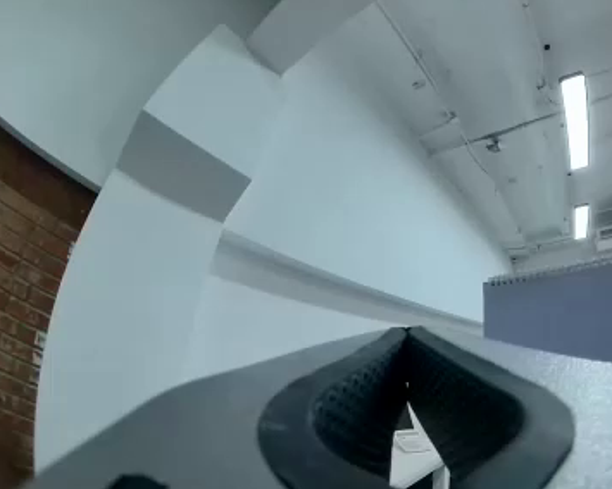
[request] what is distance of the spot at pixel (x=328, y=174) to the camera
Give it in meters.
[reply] 1.423 meters
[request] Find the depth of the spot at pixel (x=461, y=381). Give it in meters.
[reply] 0.071 meters
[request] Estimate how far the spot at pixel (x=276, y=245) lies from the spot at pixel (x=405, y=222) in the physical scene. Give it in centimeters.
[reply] 113.1 centimeters
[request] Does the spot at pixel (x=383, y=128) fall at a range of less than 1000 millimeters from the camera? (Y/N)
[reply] N
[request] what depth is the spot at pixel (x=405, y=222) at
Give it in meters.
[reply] 1.867 meters
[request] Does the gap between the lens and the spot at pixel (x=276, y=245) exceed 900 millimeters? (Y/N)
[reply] Y
